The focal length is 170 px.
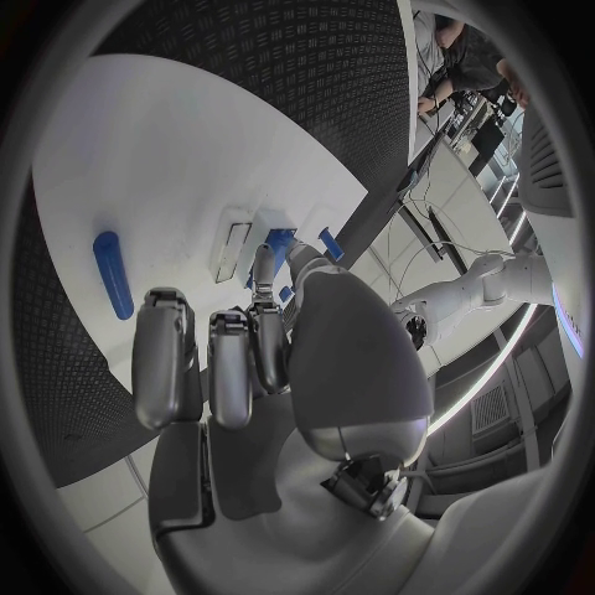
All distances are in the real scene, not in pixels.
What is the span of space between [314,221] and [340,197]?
0.052 metres

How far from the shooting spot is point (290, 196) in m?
0.148

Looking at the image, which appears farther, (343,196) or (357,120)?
(343,196)

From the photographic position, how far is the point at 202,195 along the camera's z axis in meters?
0.086

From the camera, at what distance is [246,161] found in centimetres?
9.1

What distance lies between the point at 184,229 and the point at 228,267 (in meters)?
0.052

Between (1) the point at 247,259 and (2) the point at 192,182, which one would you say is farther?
(1) the point at 247,259

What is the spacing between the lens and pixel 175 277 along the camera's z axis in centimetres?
10.9

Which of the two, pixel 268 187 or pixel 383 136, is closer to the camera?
pixel 268 187

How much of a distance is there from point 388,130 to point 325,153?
0.142 metres

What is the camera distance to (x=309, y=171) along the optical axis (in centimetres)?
13.9

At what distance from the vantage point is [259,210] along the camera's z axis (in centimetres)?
13.2

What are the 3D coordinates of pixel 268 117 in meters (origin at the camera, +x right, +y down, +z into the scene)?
(-0.016, -0.086, 0.078)

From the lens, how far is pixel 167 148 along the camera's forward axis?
53 mm

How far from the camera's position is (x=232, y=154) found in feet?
0.266

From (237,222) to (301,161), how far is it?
0.070 m

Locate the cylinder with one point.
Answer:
(114,274)

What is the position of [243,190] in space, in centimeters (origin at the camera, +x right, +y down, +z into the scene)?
(-3.6, -6.0, 10.6)
